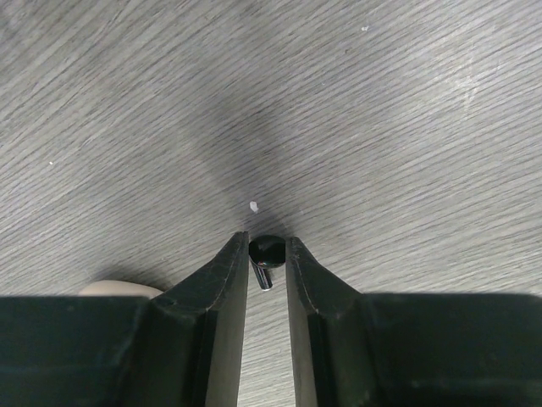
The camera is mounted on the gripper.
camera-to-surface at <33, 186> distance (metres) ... 0.157
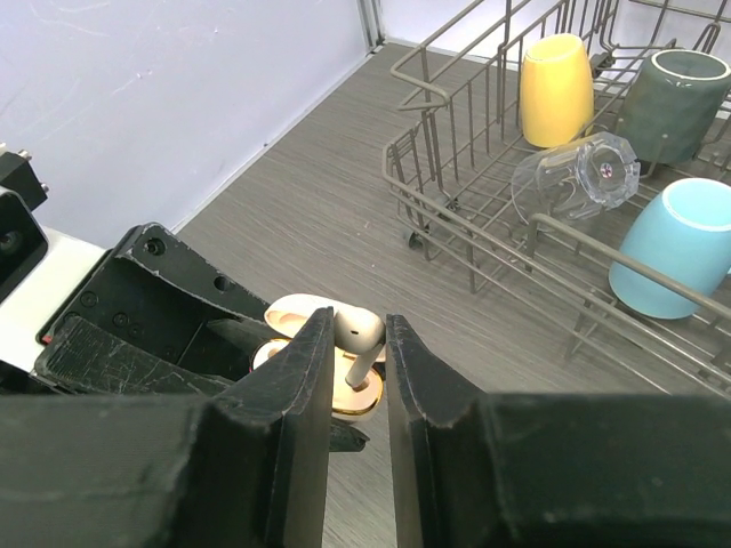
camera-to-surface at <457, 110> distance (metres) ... 0.671
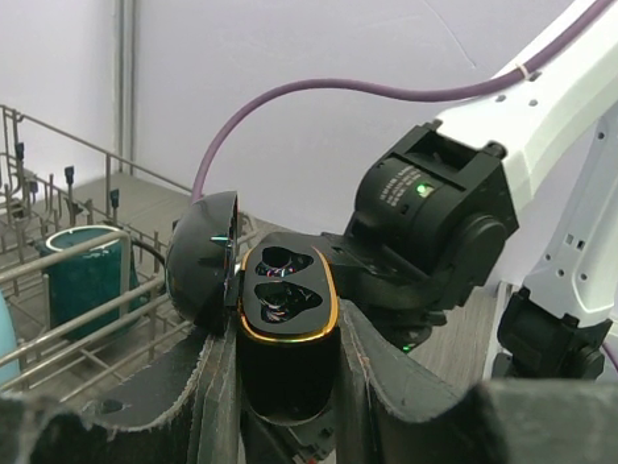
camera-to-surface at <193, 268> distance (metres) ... 0.117
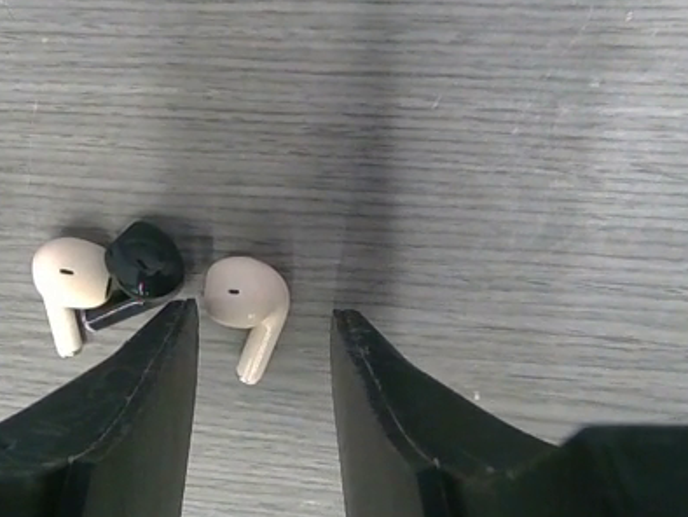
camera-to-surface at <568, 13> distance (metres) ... 0.128
